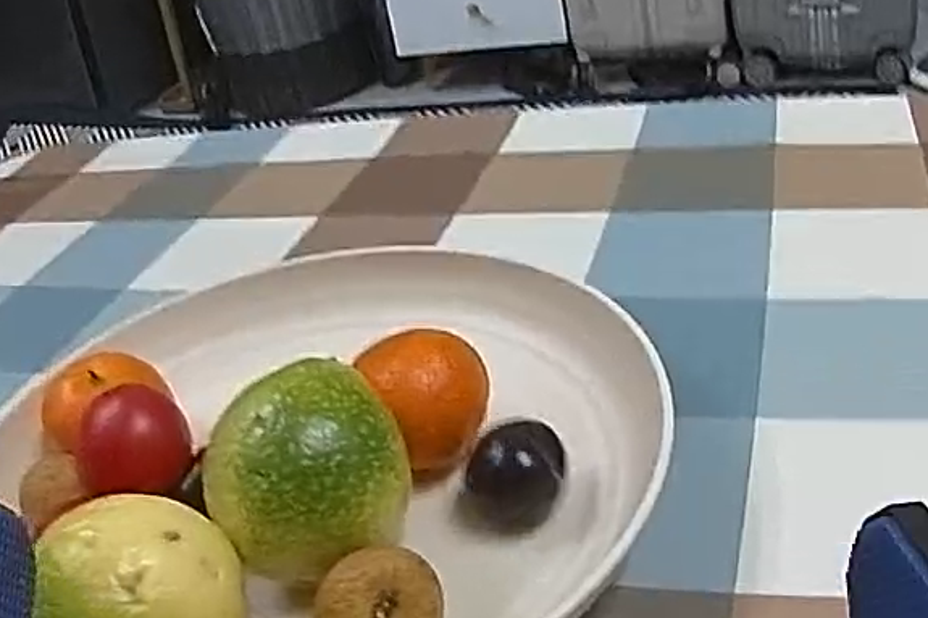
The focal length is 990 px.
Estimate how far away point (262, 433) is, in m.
0.24
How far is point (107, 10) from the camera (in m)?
2.29
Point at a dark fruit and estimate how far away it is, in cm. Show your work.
Position in the image: (517, 467)
Edges: (514, 421), (514, 525)
Size in the image = 525 − 421 = 104 px
Physical size ≈ 2.8 cm
Depth = focal length × physical size / size in the image = 990 × 2.8 / 104 = 26.7 cm
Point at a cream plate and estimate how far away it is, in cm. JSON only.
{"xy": [570, 359], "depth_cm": 32.1}
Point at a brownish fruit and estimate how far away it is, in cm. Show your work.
Position in the image: (381, 599)
Edges: (313, 612), (443, 612)
Size in the image = 443 − 313 = 130 px
Physical size ≈ 3.0 cm
Depth = focal length × physical size / size in the image = 990 × 3.0 / 130 = 22.8 cm
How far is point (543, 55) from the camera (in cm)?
206.9
